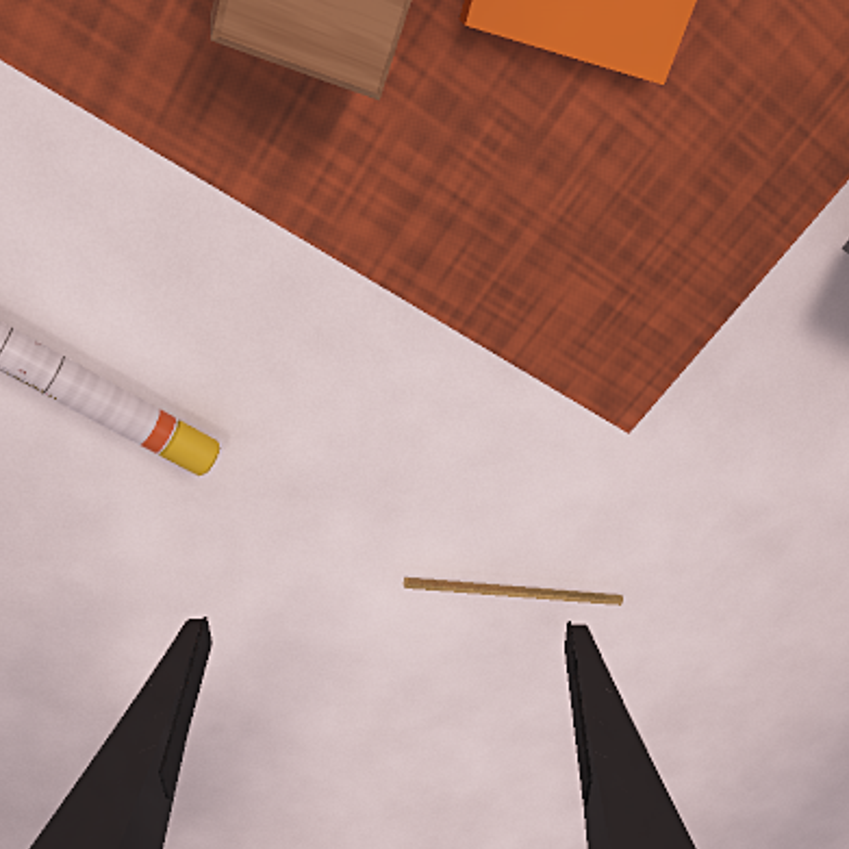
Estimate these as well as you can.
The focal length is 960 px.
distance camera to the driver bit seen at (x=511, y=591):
327mm
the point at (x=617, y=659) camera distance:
362mm
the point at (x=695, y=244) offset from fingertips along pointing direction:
139mm
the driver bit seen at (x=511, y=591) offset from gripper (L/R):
32mm to the right
